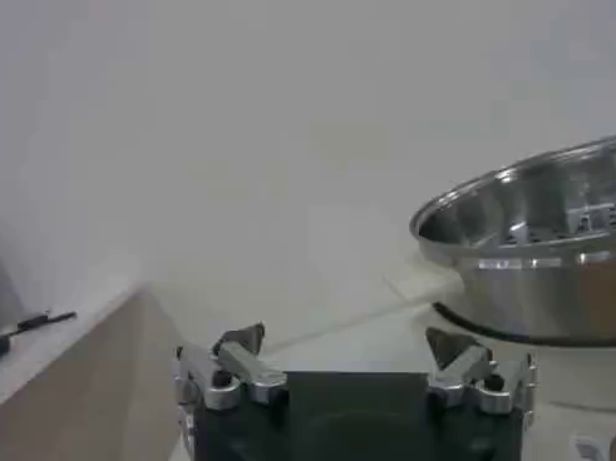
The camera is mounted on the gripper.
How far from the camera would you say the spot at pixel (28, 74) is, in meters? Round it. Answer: 0.69 meters.
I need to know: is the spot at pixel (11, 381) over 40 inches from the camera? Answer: No.
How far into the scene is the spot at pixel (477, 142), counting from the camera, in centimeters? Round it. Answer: 66 centimeters.
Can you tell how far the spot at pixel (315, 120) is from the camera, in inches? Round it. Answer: 26 inches.
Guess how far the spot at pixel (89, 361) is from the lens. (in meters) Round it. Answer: 0.79 meters.
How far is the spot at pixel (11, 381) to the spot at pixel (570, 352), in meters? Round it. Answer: 0.52 meters.
